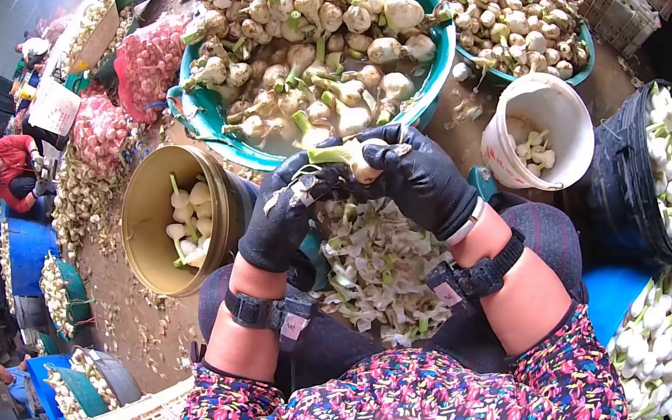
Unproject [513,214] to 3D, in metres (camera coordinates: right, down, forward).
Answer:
(0.237, 0.011, 0.314)

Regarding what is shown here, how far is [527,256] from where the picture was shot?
220 millimetres

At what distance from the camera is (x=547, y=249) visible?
9.42 inches

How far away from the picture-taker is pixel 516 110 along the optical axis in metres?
0.636

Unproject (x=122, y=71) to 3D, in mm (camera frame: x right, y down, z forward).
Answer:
(-891, -552, 782)

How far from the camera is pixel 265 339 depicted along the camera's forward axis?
0.918ft

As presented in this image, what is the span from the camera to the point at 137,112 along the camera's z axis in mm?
894

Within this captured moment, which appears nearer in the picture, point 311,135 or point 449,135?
point 311,135

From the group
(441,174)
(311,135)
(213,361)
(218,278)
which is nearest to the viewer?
(441,174)

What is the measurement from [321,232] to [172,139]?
2.374ft

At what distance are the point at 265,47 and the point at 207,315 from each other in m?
0.517

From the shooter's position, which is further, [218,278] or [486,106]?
[486,106]

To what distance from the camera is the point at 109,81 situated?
3.594 ft

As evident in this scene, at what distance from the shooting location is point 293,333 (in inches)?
10.95

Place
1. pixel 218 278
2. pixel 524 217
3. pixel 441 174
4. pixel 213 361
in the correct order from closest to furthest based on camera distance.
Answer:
pixel 441 174
pixel 213 361
pixel 524 217
pixel 218 278

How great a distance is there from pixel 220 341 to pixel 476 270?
0.278 metres

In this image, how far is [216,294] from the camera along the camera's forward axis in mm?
339

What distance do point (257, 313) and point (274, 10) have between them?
1.610 ft

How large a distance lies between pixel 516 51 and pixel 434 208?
0.587 meters

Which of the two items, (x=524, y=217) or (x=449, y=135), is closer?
(x=524, y=217)

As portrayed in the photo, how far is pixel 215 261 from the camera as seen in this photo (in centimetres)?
44.0

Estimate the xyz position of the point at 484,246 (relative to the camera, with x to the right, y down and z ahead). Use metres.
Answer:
(0.136, 0.036, 0.228)

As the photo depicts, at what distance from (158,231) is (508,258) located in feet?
2.322
